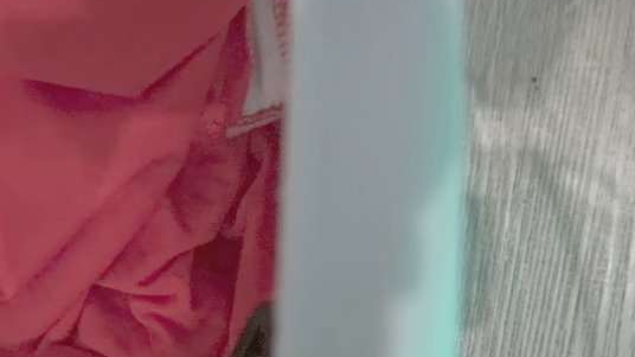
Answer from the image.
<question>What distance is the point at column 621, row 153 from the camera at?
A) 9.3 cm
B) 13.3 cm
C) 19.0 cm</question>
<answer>C</answer>
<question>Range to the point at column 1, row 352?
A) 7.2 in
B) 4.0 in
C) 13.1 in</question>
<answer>A</answer>
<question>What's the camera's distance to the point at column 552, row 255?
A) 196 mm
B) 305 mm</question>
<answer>A</answer>
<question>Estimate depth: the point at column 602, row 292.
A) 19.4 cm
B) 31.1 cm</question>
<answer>A</answer>
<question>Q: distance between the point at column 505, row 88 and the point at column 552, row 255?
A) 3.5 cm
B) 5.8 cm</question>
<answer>B</answer>
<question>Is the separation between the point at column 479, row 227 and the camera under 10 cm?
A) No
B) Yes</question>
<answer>A</answer>
